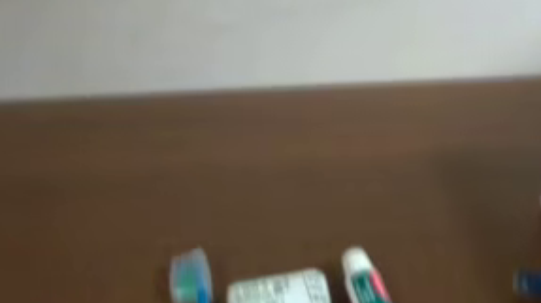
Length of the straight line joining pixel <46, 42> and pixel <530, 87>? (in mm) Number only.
503
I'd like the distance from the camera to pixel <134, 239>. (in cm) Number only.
42.8
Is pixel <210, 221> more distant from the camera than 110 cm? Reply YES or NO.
NO
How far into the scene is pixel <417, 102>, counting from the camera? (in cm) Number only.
61.2
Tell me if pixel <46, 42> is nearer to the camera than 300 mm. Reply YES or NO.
NO
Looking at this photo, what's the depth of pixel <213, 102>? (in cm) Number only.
62.2
